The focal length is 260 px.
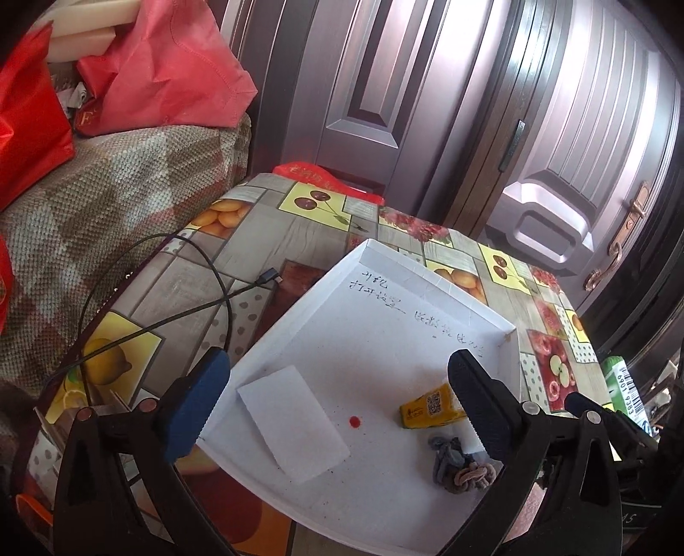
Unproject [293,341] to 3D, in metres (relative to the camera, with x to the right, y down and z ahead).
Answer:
(-0.044, 0.060, 0.251)

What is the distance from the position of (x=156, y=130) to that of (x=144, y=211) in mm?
130

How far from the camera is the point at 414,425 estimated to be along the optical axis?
20.1 cm

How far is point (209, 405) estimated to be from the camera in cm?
8.2

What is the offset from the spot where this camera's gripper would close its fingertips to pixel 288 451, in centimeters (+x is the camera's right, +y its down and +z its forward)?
(-3.7, 9.2, 3.2)

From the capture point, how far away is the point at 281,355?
235 mm

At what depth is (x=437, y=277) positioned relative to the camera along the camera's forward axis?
0.336 m

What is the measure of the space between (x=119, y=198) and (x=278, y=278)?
26.3 centimetres

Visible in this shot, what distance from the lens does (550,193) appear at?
1.986 ft

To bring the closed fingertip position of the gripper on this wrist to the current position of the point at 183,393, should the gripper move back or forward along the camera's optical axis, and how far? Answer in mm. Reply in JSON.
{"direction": "back", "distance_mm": 61}

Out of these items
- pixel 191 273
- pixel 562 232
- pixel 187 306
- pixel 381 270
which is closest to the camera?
pixel 187 306

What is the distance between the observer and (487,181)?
53.6 centimetres

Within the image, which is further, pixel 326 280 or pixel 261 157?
pixel 261 157

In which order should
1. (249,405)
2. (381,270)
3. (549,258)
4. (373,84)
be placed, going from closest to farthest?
(249,405) → (381,270) → (373,84) → (549,258)

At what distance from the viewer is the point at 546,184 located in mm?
597

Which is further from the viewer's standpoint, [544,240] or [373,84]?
[544,240]

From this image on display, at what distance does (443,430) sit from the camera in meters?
0.214

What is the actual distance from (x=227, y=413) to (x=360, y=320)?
17.4cm

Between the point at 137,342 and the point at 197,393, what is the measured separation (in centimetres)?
19.0

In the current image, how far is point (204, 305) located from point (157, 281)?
0.069m

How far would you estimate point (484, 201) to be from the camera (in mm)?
571

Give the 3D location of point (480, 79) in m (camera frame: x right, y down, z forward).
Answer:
(0.357, -0.503, 0.445)

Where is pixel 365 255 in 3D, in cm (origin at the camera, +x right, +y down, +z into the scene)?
(3.7, -3.3, 35.9)

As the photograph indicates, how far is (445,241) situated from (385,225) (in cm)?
12.9

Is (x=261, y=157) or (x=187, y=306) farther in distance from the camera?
(x=261, y=157)

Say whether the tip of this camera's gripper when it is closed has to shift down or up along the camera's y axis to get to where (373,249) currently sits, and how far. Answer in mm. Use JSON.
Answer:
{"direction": "up", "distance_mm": 75}

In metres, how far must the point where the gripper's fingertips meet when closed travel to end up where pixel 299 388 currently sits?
0.094
